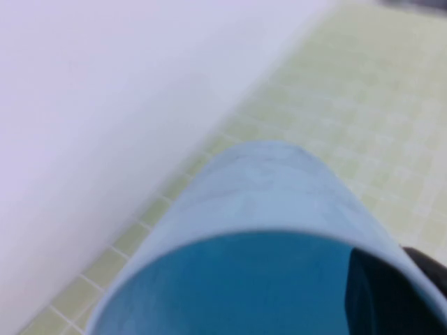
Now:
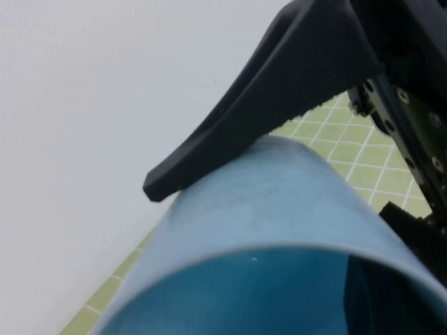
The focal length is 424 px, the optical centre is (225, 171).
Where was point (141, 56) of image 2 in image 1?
out of view
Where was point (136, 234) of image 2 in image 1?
[213, 152]
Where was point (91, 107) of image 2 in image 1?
[201, 26]
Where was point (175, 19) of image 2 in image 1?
out of view
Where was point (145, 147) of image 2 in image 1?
[235, 72]
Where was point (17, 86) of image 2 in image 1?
out of view
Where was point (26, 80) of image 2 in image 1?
out of view
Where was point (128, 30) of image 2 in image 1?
out of view
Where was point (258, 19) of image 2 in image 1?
out of view
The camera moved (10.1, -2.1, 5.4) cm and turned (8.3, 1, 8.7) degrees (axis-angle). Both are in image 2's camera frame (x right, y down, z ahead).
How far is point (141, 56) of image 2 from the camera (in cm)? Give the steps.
Same point in image 1: out of view, so can't triangulate
Depth ≈ 57.5 cm
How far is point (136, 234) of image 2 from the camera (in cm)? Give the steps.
Same point in image 1: (213, 152)
Lens distortion: small
With the camera's turn undone = (213, 152) rotated by (-8.3, -1, -8.7) degrees = (207, 216)
Parallax in x = 207 − 136 = 71 px
Pixels from centre = 207 − 225 = -18 px
Depth = (focal length × move right − pixels from centre × move ahead) ÷ parallax = (424 × 10.1 − (-18) × 5.4) ÷ 71 = (4282.4 − (-97.2)) ÷ 71 = 4379.6 ÷ 71 = 61.7 cm
